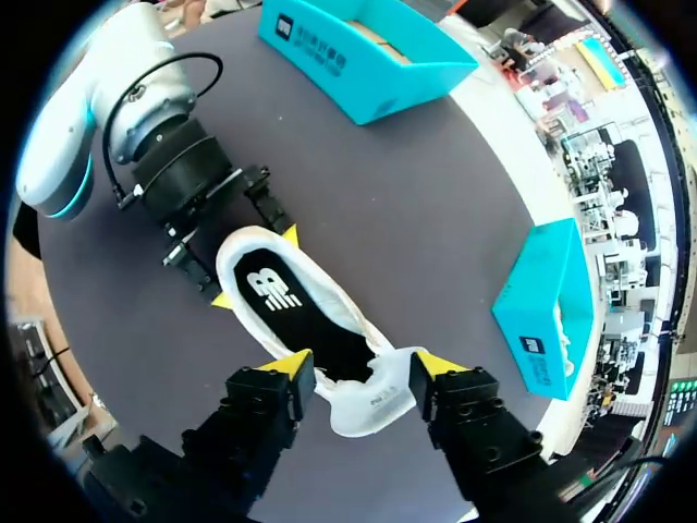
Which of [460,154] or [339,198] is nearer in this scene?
[339,198]

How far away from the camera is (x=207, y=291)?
182mm

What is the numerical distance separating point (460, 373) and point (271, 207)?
20.6 centimetres

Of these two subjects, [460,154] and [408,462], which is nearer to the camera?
[408,462]

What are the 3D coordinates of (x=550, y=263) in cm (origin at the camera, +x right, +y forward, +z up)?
(37.0, 34.3, 1.0)

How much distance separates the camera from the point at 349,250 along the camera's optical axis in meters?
0.30

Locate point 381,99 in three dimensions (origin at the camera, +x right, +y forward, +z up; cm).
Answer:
(2.6, 26.6, 24.3)

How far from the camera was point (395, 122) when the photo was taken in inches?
13.88

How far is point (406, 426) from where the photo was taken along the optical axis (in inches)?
12.22

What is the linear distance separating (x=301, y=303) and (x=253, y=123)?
27.0cm

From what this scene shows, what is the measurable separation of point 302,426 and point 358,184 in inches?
13.83

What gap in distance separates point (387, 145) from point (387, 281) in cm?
22.3

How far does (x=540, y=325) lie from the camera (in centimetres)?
30.4

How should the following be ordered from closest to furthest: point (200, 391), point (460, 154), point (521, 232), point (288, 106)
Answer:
point (200, 391), point (288, 106), point (460, 154), point (521, 232)

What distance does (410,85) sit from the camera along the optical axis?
0.26 meters

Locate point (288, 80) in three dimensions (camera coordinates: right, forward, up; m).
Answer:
(-0.132, 0.284, 0.328)

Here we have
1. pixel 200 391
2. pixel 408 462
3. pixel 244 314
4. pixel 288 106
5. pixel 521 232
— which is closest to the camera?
pixel 244 314

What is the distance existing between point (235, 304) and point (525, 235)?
0.61 m

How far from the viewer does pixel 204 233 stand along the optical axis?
23.2 cm

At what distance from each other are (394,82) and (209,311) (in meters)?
0.37

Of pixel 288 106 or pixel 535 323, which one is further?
pixel 535 323

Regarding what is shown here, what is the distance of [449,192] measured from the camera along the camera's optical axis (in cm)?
38.0

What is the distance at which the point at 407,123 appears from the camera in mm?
363
